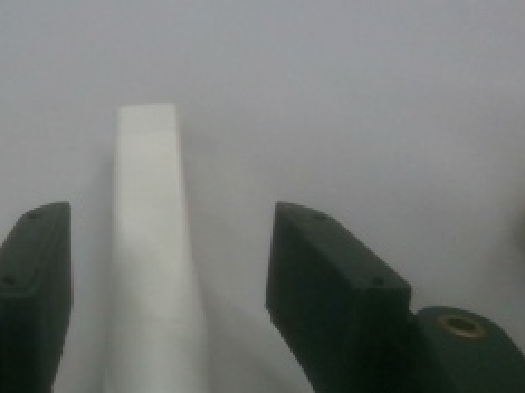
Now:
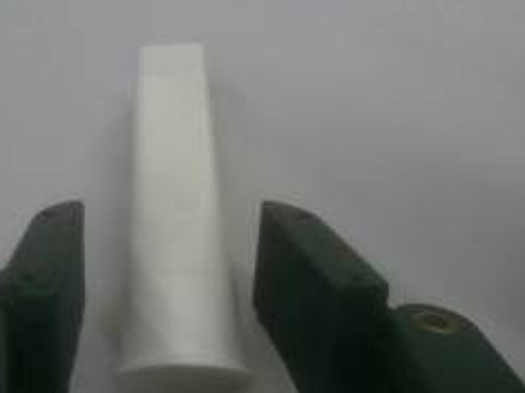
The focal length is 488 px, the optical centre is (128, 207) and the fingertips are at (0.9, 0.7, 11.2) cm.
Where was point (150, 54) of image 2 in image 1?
[128, 114]
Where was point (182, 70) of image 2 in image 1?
[156, 130]
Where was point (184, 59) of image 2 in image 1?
[159, 118]
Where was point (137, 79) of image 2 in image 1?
[115, 139]
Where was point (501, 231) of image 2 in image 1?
[450, 268]
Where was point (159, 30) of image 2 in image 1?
[137, 96]
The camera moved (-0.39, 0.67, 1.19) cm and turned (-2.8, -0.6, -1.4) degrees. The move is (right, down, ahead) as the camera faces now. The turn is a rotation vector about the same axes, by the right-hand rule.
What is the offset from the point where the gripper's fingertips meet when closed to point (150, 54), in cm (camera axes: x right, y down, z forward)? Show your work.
Match in image 1: (128, 114)
Lens distortion: small
With the camera's turn undone = (128, 114) rotated by (2.8, 0.6, 1.4) degrees = (136, 89)
Shift in y = 89 - 54 = 35 px
Pixels from centre = 89 - 207 = -118 px
Depth = (focal length × move down - pixels from centre × move ahead) / shift = (488 × 0.67 - (-118) × 1.19) / 35 = (326.96 - (-140.42)) / 35 = 467.38 / 35 = 13.4 cm
Right of the camera = (x - centre x) × depth / focal length = (150 - 128) × 13.4 / 488 = 0.6 cm
Down from the camera = (y - centre y) × depth / focal length = (54 - 207) × 13.4 / 488 = -4.2 cm
From the fingertips = (right, down, depth) - fingertips = (0.6, -4.2, 13.4) - (0.9, 0.7, 11.2) = (-0.3, -4.9, 2.2) cm
If I closed now, would that point be between the fingertips? no
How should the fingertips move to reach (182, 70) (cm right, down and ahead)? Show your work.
Match in image 1: (156, 130)
Lens distortion: small
With the camera's turn undone = (156, 130) rotated by (2.8, 0.6, 1.4) degrees = (164, 106)
Shift in y = 106 - 70 = 36 px
Pixels from centre = 106 - 207 = -101 px
Depth = (focal length × move down - pixels from centre × move ahead) / shift = (488 × 0.67 - (-101) × 1.19) / 36 = (326.96 - (-120.19)) / 36 = 447.15 / 36 = 12.4 cm
Right of the camera = (x - centre x) × depth / focal length = (182 - 128) × 12.4 / 488 = 1.4 cm
Down from the camera = (y - centre y) × depth / focal length = (70 - 207) × 12.4 / 488 = -3.5 cm
From the fingertips = (right, down, depth) - fingertips = (1.4, -3.5, 12.4) - (0.9, 0.7, 11.2) = (0.5, -4.2, 1.2) cm
If I closed now, would that point be between the fingertips? no
